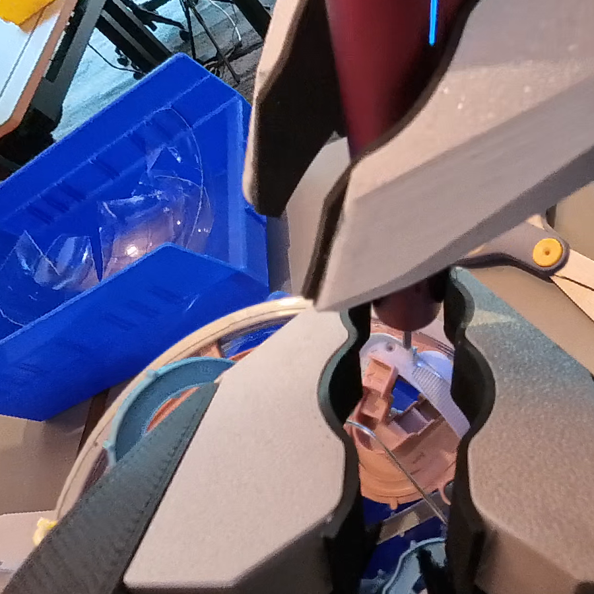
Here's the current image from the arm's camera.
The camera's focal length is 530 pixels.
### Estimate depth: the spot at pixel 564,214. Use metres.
About 0.296 m.

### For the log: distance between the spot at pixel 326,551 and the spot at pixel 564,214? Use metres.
About 0.288 m.

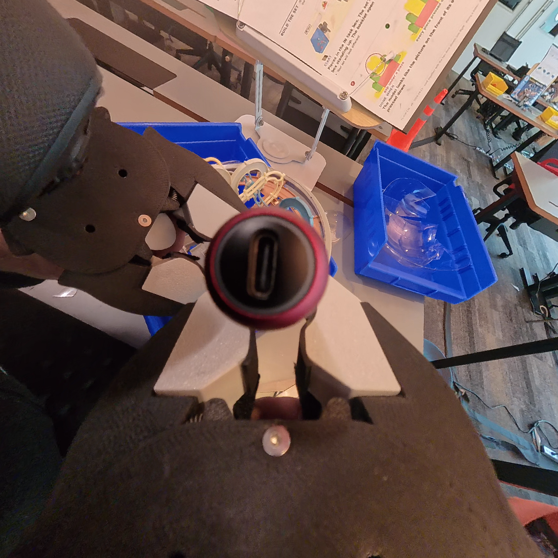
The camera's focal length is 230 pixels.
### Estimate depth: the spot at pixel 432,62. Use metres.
About 0.341 m.

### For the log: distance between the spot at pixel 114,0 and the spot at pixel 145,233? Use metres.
About 2.447 m.

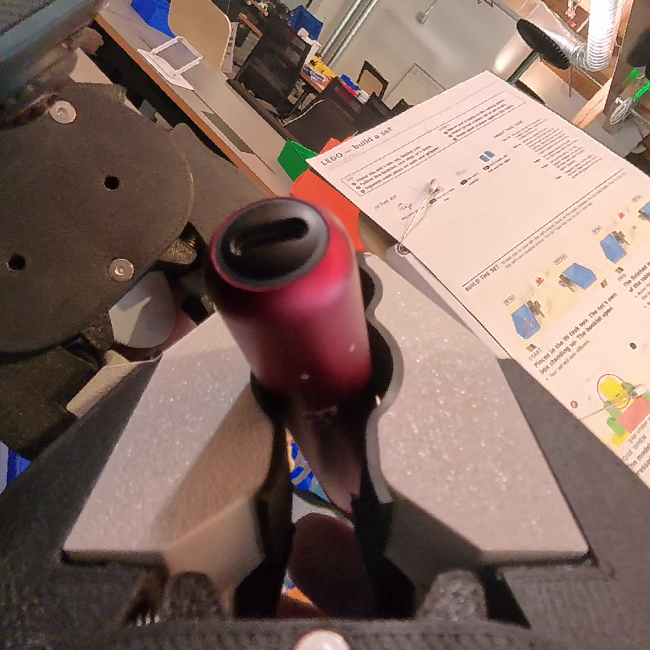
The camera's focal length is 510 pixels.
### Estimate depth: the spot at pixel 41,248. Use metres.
About 0.125 m.

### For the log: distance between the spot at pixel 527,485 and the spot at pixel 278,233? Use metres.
About 0.049 m.

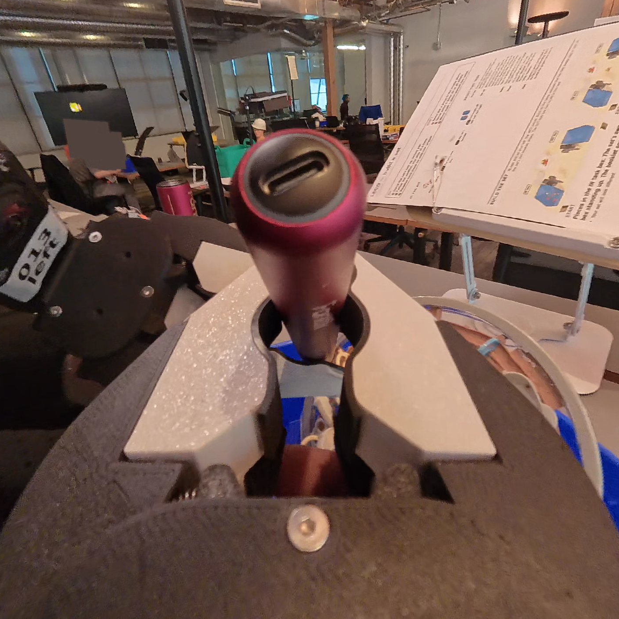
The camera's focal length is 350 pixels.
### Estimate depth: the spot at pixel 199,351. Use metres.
About 0.085 m.

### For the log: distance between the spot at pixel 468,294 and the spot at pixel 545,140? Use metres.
About 0.235 m.

